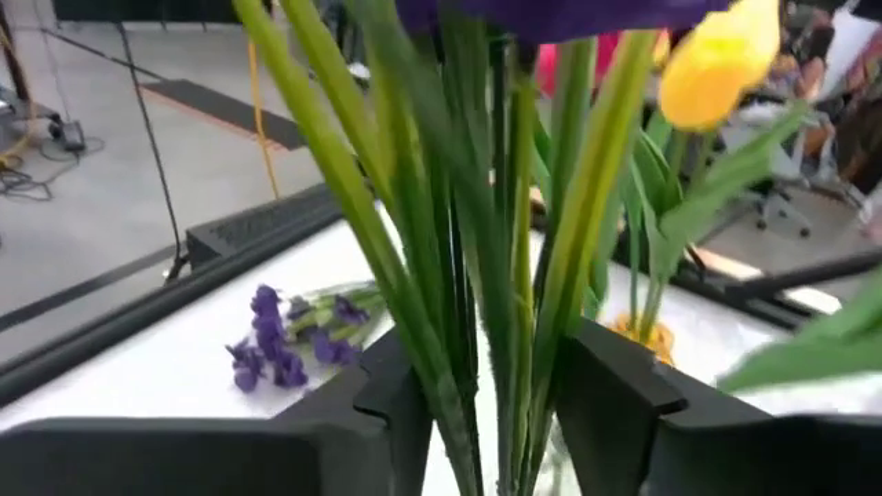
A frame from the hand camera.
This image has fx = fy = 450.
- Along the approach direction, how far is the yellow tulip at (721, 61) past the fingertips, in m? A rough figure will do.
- Something like 0.10 meters.
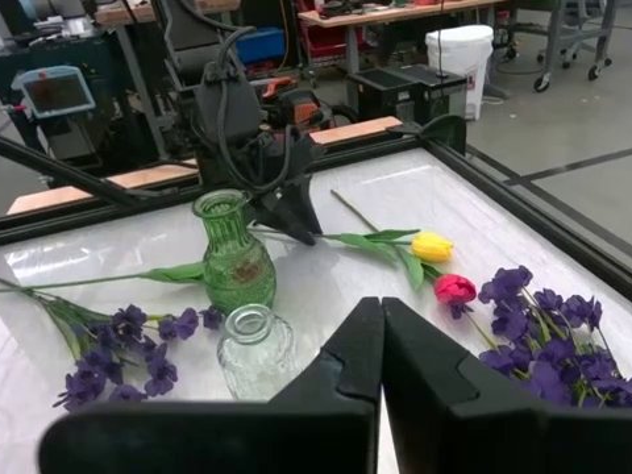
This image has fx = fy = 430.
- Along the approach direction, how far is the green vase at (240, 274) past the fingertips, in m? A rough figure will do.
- Something like 0.28 meters.
